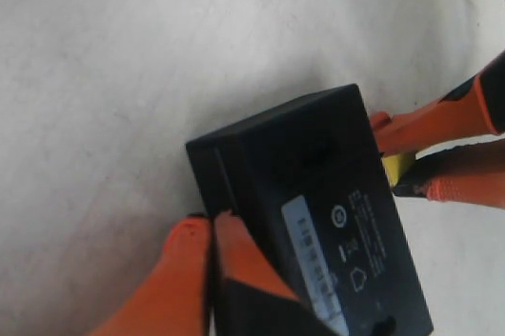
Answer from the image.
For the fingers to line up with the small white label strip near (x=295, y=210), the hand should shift 2.1 cm right.
